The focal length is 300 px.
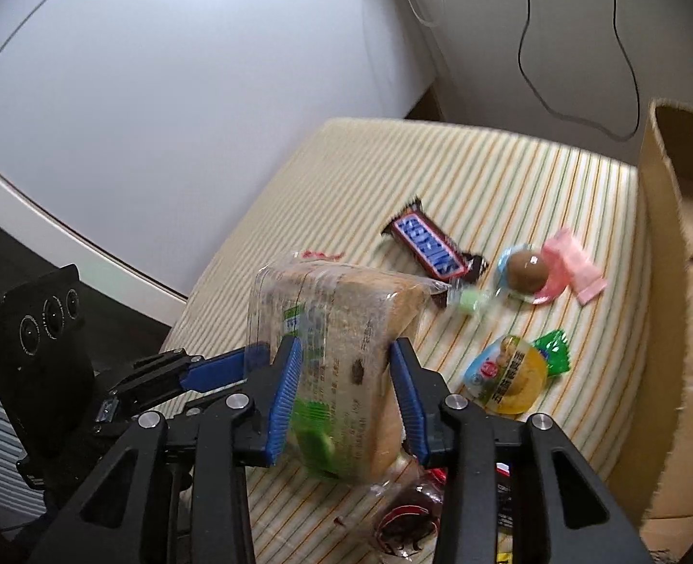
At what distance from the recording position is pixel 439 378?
8.9 centimetres

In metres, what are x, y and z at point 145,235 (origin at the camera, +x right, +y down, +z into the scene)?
(-0.223, -0.050, 0.274)

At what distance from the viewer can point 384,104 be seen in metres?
0.435

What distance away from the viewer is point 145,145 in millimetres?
234

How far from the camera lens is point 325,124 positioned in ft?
1.059

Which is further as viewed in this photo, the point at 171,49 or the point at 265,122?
the point at 265,122

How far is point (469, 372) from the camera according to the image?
0.444 ft

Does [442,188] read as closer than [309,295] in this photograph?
No

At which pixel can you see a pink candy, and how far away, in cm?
(576, 264), 12.9 cm

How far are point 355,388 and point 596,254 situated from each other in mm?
154

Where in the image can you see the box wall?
(667, 303)

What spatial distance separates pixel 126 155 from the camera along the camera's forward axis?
223mm

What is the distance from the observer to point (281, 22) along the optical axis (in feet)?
0.851

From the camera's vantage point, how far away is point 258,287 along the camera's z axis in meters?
0.141

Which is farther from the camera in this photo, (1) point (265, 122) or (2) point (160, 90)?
(1) point (265, 122)

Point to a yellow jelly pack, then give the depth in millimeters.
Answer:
[508,376], 115 millimeters

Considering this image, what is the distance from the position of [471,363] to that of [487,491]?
10.0cm

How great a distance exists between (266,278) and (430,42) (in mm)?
559

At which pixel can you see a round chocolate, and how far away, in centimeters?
(525,268), 13.7 centimeters

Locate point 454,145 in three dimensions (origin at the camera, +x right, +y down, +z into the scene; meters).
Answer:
(0.090, -0.111, 0.214)

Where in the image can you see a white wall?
(170, 85)

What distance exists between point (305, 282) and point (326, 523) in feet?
0.466
